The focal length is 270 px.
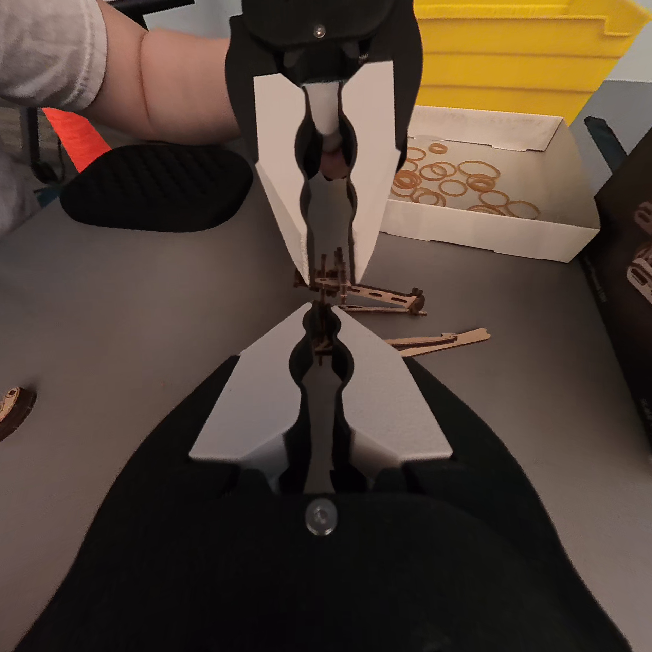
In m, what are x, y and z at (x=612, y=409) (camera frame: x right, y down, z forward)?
(0.171, 0.050, 0.163)

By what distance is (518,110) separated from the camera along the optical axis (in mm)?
299

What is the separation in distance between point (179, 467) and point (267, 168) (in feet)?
0.428

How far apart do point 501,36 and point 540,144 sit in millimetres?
114

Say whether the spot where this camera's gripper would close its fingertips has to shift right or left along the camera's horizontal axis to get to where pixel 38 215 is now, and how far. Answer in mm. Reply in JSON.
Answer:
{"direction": "left", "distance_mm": 294}

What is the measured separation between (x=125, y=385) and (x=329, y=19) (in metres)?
0.232

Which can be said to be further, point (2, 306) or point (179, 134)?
point (179, 134)

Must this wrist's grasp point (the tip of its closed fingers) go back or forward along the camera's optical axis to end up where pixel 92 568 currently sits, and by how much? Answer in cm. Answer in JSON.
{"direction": "back", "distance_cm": 10.6}

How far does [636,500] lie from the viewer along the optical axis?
139 millimetres

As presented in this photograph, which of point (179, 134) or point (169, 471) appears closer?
point (169, 471)

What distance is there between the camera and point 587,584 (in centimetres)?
12.3

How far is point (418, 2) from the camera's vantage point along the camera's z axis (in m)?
0.374

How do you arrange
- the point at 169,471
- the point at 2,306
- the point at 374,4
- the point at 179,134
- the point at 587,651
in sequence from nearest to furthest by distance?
the point at 587,651
the point at 169,471
the point at 374,4
the point at 2,306
the point at 179,134

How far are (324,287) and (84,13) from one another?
356 mm

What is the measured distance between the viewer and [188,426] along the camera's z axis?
0.071 m

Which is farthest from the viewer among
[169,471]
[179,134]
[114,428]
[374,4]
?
[179,134]

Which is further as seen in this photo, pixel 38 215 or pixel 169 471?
pixel 38 215

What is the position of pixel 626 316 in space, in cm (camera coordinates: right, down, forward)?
(19.3, -0.6, 17.6)

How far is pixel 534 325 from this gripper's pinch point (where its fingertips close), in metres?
0.157

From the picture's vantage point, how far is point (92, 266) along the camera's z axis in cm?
24.1

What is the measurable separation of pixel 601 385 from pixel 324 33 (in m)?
0.249

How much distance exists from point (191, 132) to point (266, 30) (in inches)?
9.12

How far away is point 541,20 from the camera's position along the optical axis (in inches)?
9.46

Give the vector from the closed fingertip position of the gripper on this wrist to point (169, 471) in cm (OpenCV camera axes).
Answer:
(-3.3, 4.6, -9.2)

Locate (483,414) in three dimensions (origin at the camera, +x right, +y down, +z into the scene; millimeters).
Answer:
(95, 53, 165)

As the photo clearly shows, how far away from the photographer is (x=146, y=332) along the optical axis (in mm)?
203

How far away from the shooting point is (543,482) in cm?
14.5
